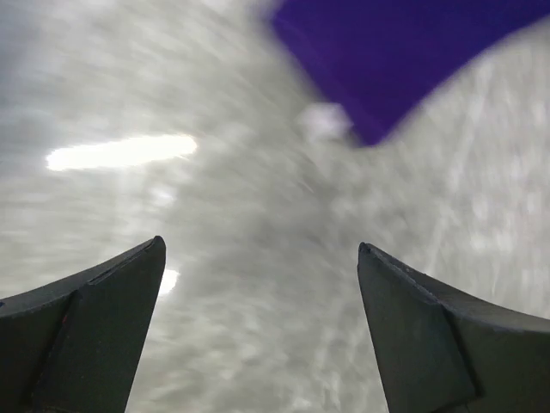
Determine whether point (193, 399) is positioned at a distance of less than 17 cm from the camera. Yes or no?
No

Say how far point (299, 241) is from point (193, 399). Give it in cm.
About 17 cm, straight-line.

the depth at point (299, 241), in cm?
Close to 30 cm.

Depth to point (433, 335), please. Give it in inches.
3 in, roughly.

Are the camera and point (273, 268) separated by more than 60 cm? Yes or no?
No

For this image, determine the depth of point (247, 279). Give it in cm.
It's roughly 30 cm from the lens.

